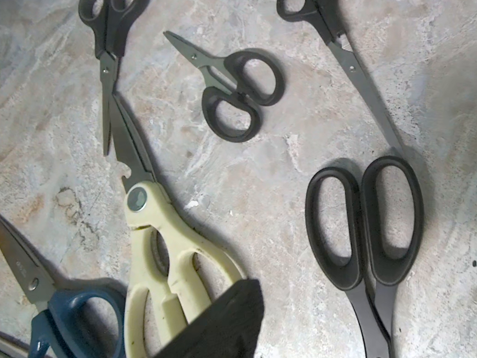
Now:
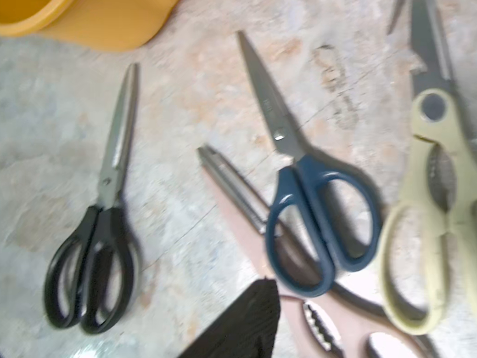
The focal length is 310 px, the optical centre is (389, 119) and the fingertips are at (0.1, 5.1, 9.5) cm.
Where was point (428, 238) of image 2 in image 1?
[156, 307]
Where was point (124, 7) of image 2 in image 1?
out of view
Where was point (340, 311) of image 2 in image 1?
out of view
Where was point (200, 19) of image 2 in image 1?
out of view
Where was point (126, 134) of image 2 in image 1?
out of view
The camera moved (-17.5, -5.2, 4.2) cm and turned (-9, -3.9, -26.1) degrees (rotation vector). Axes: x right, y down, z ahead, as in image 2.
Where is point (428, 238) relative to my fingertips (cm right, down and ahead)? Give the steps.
Match in image 1: (156, 307)
Lens distortion: small
Without the rotation = (156, 307) rotated by (9, 3.9, 26.1) degrees = (156, 138)
Parallax in x = 156 − 428 = -272 px
Pixels from centre = 156 − 389 = -233 px
Depth = (focal length × move right − pixels from centre × move ahead) ÷ parallax = (310 × (-17.5) − (-233) × 4.2) ÷ (-272) = (-5425 − (-978.6)) ÷ (-272) = -4446.4 ÷ (-272) = 16.3 cm
Right of the camera ≈ 2.0 cm
Down from the camera ≈ 5.8 cm
From the fingertips = (right, down, depth) − fingertips = (2.0, 5.8, 16.3) − (0.1, 5.1, 9.5) = (1.9, 0.7, 6.8) cm
Between the fingers? no
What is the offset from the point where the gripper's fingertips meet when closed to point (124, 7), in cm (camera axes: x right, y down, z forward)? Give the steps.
Match in image 1: out of view, so can't triangulate
Depth ≈ 19.1 cm
Right of the camera ≈ -16.4 cm
Down from the camera ≈ -6.4 cm
From the fingertips = (right, down, depth) − fingertips = (-16.4, -6.4, 19.1) − (0.1, 5.1, 9.5) = (-16.5, -11.5, 9.6) cm
Between the fingers? no
